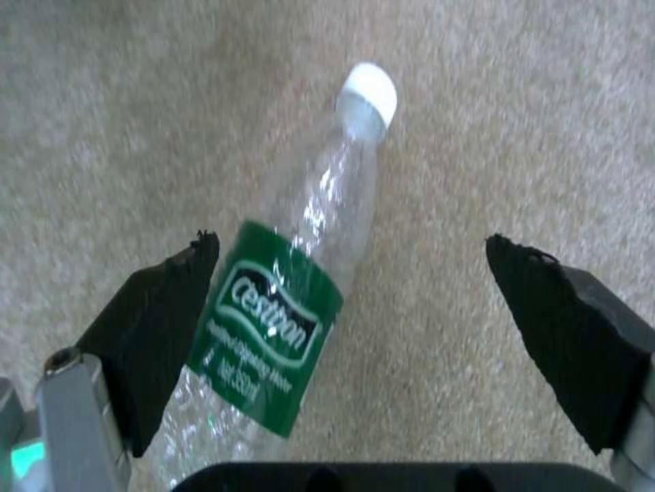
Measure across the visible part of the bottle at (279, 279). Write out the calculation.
True size ≈ 5.6 cm
Edge pixels: (226, 258), (341, 304)
Size in the image = √((341 - 226)² + (304 - 258)²) = 124 px
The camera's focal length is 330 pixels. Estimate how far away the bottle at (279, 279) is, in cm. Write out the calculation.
Depth = focal length × true size / size in the image = 330 × 5.6 / 124 = 14.9 cm
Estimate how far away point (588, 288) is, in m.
0.086
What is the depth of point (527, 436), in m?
0.205
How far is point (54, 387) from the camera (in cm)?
6.1
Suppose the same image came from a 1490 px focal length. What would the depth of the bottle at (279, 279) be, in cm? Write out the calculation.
Depth = focal length × true size / size in the image = 1490 × 5.6 / 124 = 67.3 cm
